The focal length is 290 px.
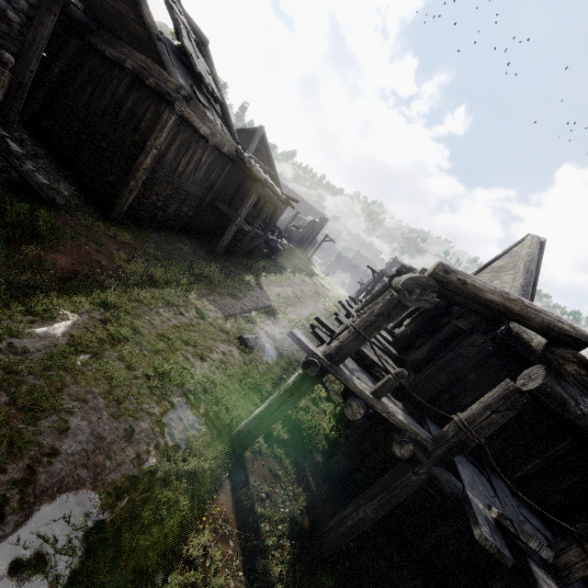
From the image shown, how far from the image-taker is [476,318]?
25.7 feet

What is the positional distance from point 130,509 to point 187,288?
23.8 feet

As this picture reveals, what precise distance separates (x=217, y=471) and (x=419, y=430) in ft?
12.1

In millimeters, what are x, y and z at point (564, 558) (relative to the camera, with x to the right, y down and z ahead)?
(4073, 3976, 4426)

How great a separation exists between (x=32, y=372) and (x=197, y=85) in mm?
13134

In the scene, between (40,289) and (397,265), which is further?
(397,265)

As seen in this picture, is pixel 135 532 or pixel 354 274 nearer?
pixel 135 532

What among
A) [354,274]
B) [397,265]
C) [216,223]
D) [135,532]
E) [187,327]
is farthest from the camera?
[354,274]

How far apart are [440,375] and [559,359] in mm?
2604

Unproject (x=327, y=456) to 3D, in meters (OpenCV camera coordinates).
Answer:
(0.92, 4.45, 8.07)

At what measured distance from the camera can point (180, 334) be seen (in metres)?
7.80

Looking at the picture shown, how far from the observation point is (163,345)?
7.08m

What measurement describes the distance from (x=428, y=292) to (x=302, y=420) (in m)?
5.08

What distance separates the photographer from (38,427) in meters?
3.93

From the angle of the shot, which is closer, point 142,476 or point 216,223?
point 142,476

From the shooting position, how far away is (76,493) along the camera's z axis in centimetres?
357

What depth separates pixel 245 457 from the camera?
6.23 metres

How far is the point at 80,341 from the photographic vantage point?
214 inches

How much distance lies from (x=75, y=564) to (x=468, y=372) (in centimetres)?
735

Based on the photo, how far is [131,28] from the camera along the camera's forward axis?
10.8 metres

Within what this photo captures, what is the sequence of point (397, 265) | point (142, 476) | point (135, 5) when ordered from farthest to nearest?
point (397, 265)
point (135, 5)
point (142, 476)

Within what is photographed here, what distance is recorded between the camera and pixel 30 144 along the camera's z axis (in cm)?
1061

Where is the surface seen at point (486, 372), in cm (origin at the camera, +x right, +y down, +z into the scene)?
(436, 178, 665)
